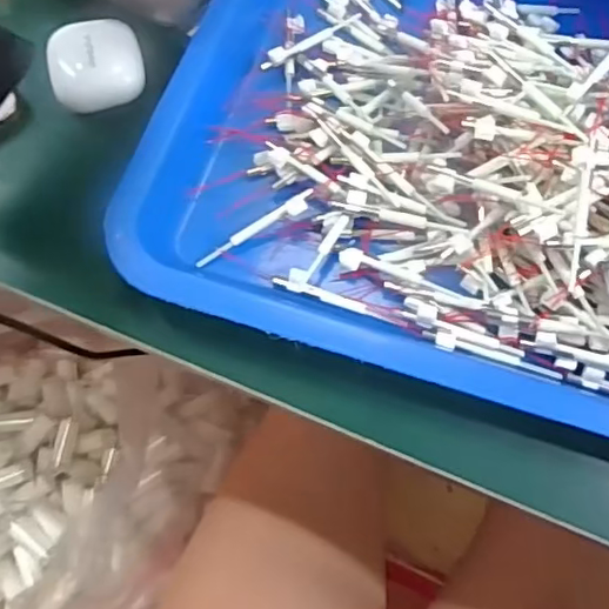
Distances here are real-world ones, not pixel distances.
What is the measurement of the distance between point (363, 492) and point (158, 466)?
267mm

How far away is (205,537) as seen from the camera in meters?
0.516

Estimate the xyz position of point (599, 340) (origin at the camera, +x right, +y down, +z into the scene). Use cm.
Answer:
(13.2, 1.4, 30.5)

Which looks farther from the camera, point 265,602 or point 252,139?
point 265,602

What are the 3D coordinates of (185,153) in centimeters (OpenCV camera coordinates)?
(-5.6, -7.4, 33.3)

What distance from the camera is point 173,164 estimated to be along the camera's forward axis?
0.327 metres

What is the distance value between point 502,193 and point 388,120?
8.4 cm

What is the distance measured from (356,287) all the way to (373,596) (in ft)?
0.967

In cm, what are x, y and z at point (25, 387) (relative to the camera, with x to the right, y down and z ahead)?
(-30.3, 8.2, 82.2)

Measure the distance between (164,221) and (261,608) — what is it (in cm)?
28.4

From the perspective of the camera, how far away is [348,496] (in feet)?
1.876

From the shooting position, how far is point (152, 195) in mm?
318

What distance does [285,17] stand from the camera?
36.3 centimetres

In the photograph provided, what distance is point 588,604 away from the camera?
0.535 metres

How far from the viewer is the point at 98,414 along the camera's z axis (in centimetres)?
78.6

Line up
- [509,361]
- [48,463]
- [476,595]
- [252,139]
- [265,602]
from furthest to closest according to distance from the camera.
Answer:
[48,463] → [476,595] → [265,602] → [252,139] → [509,361]

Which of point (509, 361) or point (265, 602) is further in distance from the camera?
point (265, 602)

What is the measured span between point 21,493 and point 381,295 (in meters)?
0.546

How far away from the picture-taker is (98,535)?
0.736 metres

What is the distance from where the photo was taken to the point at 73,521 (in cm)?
73.7

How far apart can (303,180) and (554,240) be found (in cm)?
12.2

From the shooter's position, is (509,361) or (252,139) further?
(252,139)

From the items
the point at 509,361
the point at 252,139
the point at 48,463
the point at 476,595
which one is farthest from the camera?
the point at 48,463
